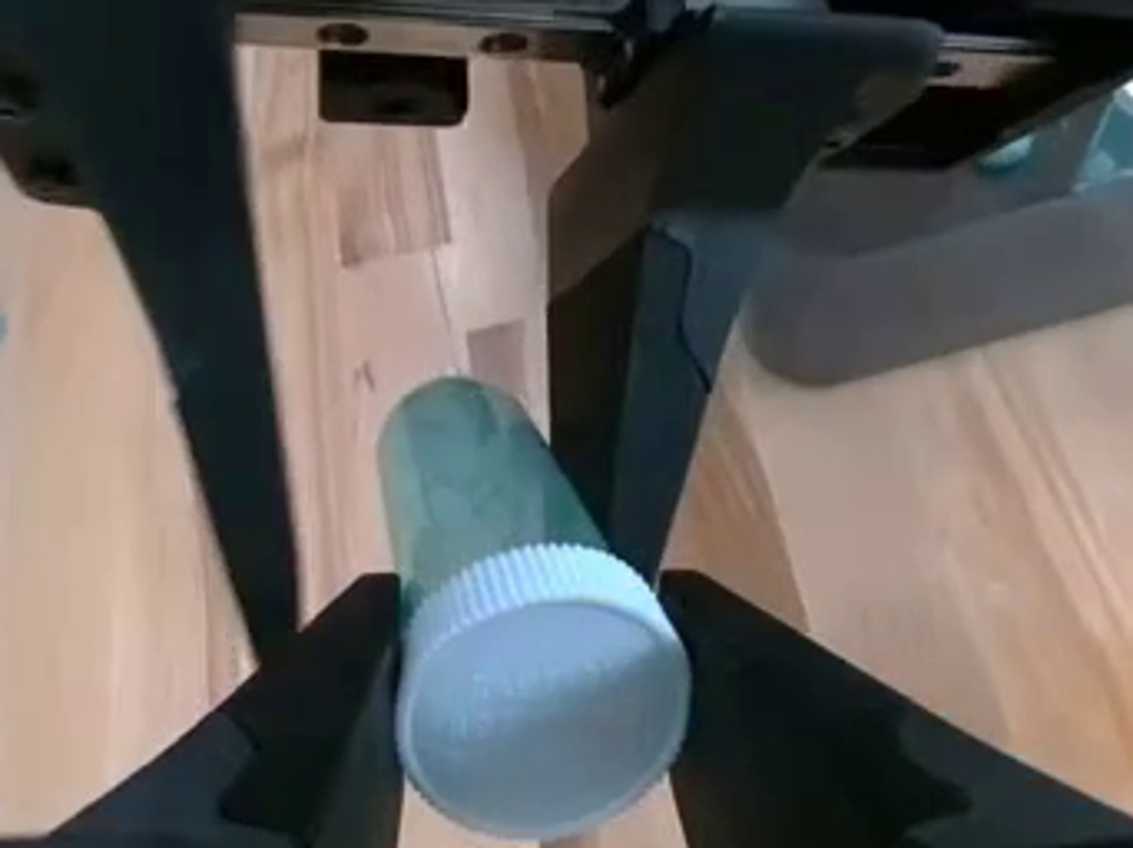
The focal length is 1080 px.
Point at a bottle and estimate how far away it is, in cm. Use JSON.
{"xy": [541, 684], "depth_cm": 9.0}
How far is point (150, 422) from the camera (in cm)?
39.0
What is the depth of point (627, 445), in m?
0.11
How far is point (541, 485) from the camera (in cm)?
11.6
